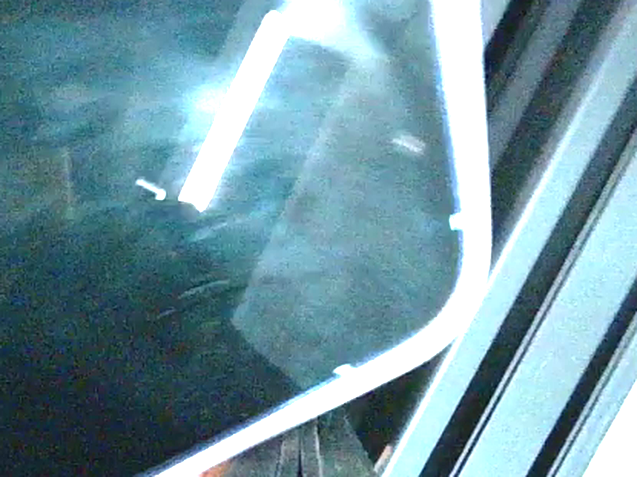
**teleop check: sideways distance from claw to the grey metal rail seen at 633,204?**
For the grey metal rail seen at 633,204: 6.4 cm right.

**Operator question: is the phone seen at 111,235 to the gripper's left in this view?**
Yes

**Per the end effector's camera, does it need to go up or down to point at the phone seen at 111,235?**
Up, in its own frame.

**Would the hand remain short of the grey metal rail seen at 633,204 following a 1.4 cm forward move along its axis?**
Yes

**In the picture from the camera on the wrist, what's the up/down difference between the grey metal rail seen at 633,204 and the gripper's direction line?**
You need 2.7 cm up.

